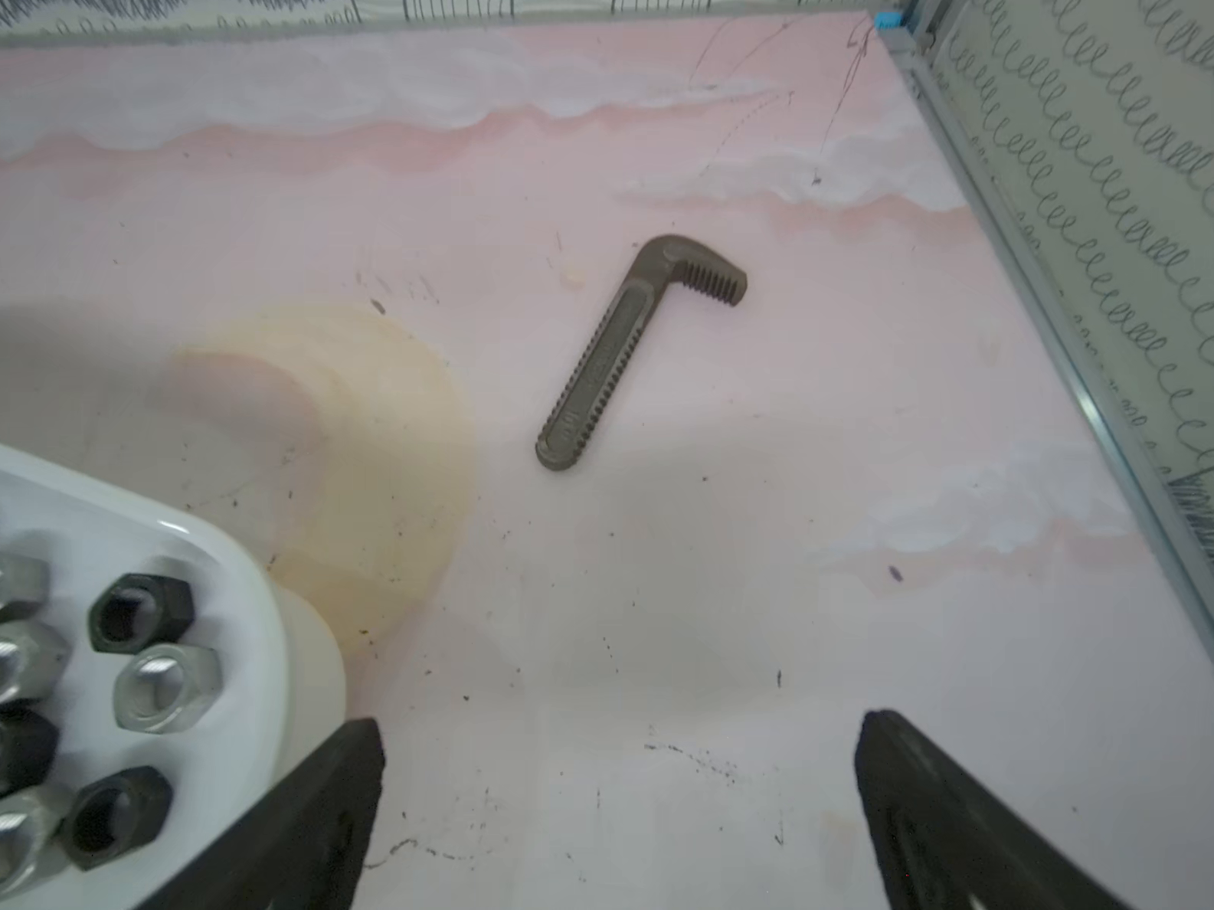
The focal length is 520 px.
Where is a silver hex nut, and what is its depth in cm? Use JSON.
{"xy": [12, 588], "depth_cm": 17.2}
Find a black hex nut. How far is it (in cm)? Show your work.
Position in the image: (119, 809)
Endpoints: (99, 780), (133, 849)
Span in the image = sqrt((133 - 99)^2 + (849 - 780)^2) = 77 px
Physical span: about 2.1 cm
Depth = focal length * physical span / span in the image = 520 * 2.1 / 77 = 14.2 cm
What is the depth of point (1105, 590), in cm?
20.5
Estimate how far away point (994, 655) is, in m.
0.191
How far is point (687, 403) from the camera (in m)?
0.223
